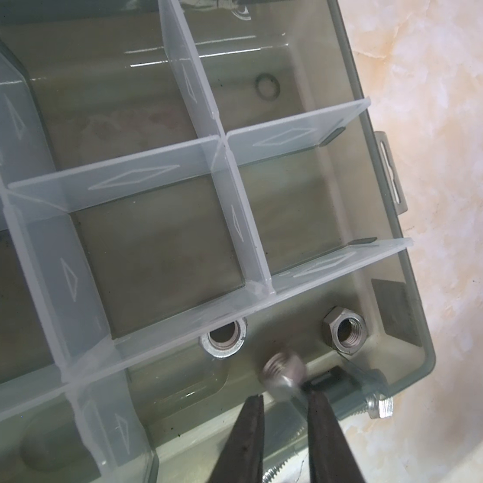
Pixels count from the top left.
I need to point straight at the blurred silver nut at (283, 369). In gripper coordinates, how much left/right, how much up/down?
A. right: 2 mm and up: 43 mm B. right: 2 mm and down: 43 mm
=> B.
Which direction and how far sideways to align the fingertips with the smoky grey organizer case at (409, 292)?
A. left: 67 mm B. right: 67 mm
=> B.
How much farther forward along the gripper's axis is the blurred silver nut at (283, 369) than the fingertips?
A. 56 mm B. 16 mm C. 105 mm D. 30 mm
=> A.
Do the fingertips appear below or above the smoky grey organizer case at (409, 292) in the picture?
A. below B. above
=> A.
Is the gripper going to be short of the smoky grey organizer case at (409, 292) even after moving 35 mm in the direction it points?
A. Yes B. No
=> A.
